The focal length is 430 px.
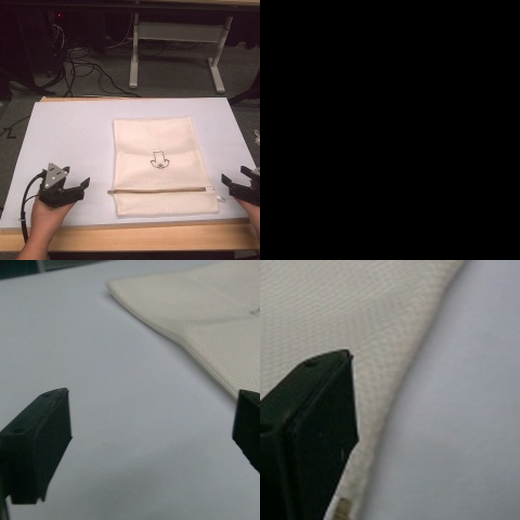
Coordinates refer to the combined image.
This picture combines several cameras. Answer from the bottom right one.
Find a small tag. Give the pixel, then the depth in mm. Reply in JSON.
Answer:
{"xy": [340, 516], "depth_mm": 161}

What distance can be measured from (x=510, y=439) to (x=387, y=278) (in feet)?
0.40

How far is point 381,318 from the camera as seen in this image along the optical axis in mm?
222

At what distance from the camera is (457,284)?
0.23 m

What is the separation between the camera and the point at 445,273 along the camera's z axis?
0.781 ft

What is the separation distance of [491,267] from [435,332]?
61 mm

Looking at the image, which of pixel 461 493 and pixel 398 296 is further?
pixel 398 296

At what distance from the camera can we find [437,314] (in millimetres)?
218

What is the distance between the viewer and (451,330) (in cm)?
21.0

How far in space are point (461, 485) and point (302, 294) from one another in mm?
141

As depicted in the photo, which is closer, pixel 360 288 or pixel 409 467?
pixel 409 467

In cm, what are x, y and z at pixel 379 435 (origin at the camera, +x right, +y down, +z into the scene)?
(-0.3, 1.8, 17.9)

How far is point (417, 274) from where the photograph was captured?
24.0 cm

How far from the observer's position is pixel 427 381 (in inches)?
7.58

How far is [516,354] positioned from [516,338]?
0.01 metres

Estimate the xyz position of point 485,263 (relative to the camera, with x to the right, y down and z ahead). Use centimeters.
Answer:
(5.5, -7.3, 24.0)

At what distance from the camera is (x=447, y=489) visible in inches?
6.31

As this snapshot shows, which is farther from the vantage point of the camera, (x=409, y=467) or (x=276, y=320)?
(x=276, y=320)
